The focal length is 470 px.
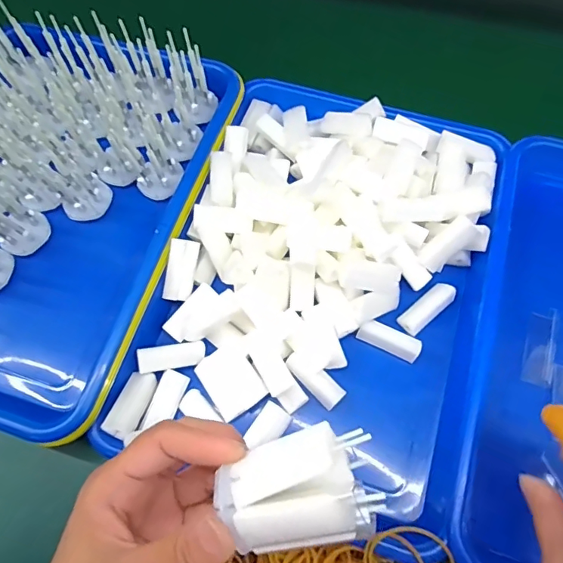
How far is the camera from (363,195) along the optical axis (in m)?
0.35

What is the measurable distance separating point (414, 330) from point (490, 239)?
90mm

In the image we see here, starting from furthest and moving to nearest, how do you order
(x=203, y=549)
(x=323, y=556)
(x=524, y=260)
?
1. (x=524, y=260)
2. (x=323, y=556)
3. (x=203, y=549)

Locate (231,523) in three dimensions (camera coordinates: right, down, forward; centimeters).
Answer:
(-2.1, 10.1, 19.8)

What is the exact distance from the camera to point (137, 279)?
33.1 centimetres

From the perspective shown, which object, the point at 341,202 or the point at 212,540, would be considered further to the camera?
the point at 341,202

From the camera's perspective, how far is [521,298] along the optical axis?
35.5cm

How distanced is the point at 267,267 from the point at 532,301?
7.97 inches

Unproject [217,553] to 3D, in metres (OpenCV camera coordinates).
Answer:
(-0.026, 0.112, 0.195)

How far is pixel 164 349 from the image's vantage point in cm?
33.4

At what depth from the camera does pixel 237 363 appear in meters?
0.33

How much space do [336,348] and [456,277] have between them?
0.12 m

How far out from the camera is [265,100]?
0.42 meters

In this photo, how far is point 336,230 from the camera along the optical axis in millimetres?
348

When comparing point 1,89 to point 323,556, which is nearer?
point 323,556

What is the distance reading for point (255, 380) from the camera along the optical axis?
1.068 feet

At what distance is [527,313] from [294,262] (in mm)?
178

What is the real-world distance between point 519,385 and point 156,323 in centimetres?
26.4

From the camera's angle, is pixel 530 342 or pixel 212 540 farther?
pixel 530 342

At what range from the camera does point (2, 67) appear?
15.15 inches

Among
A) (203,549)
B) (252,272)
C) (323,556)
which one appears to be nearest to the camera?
(203,549)

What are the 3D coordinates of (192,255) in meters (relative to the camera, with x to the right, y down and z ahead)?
(-0.067, -0.019, 0.354)

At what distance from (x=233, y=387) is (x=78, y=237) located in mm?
181
